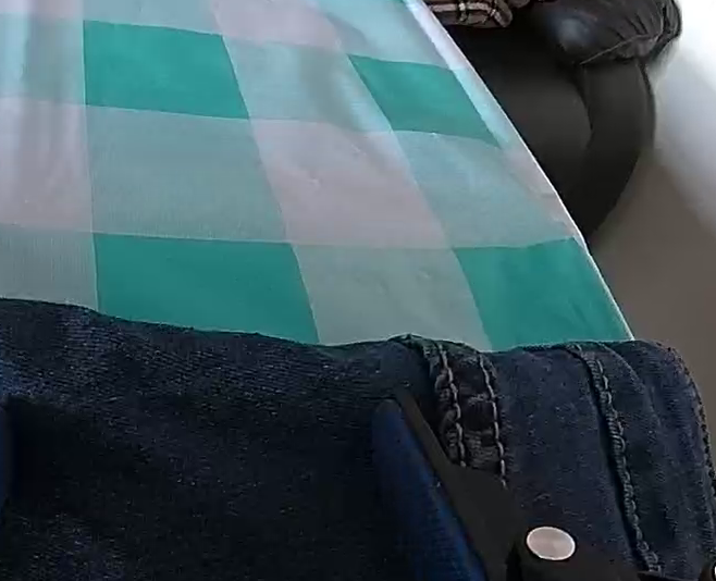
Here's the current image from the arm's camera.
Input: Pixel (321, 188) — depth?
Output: Approximately 20.9 centimeters
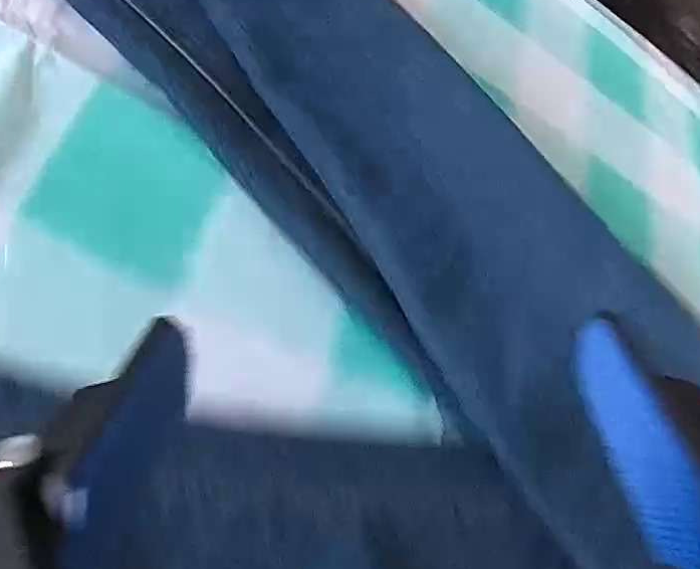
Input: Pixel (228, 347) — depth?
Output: Approximately 19.8 centimeters
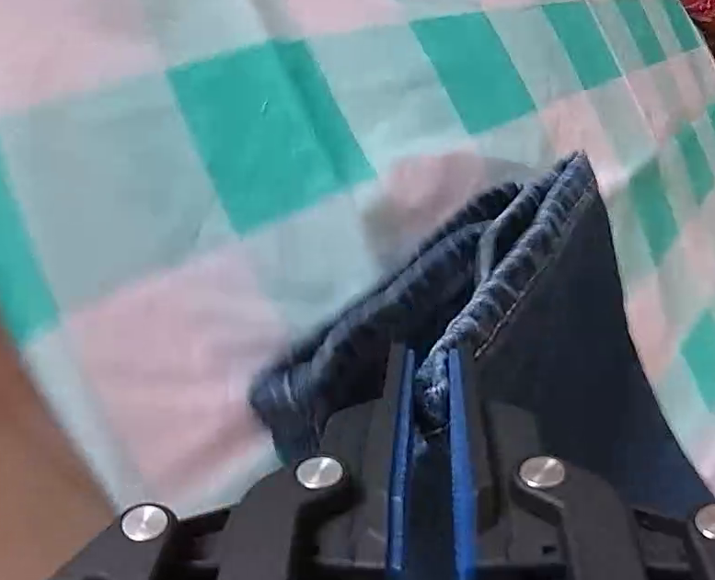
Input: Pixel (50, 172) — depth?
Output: Approximately 13.3 centimeters
